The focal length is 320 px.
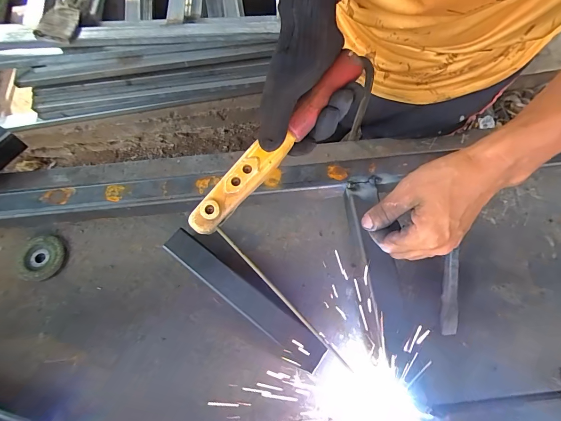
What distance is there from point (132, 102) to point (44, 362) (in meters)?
1.03

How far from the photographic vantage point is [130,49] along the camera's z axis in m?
1.13

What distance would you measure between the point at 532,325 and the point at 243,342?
1.346 ft

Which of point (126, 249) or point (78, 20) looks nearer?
point (126, 249)

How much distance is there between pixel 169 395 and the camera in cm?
41.1

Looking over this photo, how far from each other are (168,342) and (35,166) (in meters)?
1.19

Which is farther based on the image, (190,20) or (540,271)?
(190,20)

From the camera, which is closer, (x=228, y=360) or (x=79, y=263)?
(x=228, y=360)

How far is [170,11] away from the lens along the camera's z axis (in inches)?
43.61

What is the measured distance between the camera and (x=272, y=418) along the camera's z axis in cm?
39.9

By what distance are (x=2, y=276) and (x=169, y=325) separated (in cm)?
26.0

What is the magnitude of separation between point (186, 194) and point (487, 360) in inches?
18.39

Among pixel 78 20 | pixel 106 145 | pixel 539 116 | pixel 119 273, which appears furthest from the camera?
pixel 106 145

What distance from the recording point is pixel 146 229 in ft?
1.68

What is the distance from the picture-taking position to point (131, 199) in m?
0.42

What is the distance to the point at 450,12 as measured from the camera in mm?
281

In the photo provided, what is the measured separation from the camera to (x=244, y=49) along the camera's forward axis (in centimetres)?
118.9

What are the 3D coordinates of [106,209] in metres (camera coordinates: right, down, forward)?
(-0.228, -0.002, 0.419)

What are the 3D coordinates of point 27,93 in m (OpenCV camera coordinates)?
(-0.916, -0.422, 1.158)

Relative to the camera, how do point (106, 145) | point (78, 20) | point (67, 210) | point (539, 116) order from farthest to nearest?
1. point (106, 145)
2. point (78, 20)
3. point (67, 210)
4. point (539, 116)

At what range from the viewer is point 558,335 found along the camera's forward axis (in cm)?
44.9

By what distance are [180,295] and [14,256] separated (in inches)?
10.34

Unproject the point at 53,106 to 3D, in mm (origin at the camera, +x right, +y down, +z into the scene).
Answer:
(-796, -366, 1124)
